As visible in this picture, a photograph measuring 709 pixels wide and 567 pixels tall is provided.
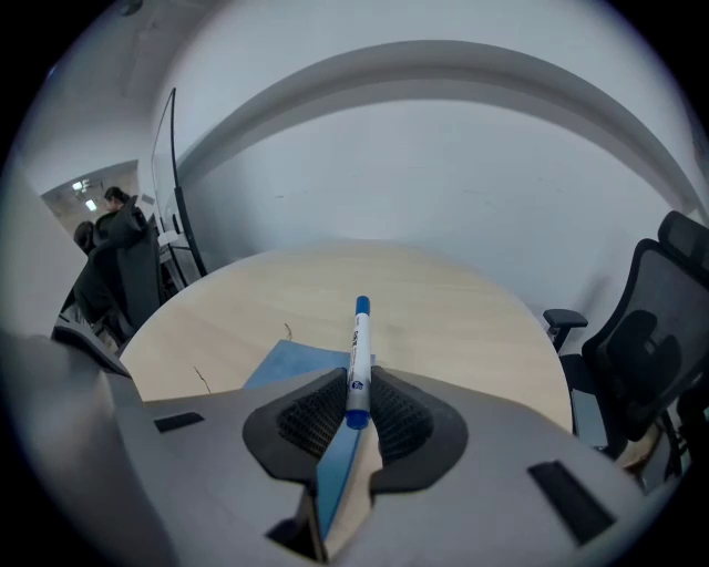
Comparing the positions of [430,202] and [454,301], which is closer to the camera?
[454,301]

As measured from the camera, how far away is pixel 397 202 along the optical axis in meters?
0.66

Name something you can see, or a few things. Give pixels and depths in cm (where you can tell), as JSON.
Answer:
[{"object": "dark chair", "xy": [647, 332]}, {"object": "pen", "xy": [358, 353], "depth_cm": 13.1}, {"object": "notebook", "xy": [294, 364], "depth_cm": 20.1}]

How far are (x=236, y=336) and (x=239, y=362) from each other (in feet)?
0.23

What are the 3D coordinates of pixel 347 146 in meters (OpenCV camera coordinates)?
(-0.046, -0.598, 0.605)

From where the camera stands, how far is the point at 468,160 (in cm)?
47.8

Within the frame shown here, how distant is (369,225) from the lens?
0.75 metres

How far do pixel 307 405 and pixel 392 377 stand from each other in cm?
5.1

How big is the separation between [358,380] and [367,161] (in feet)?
2.55

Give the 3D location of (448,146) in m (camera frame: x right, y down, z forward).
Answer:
(0.340, -0.522, 0.482)

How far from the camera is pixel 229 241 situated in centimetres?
118.8

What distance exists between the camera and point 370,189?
2.192 feet

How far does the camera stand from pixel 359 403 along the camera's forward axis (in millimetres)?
99

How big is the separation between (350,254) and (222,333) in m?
0.46

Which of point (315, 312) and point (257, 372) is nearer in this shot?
point (257, 372)

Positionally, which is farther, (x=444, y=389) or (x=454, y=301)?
(x=454, y=301)

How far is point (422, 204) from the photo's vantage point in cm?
62.3

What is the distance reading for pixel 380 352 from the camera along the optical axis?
0.728ft
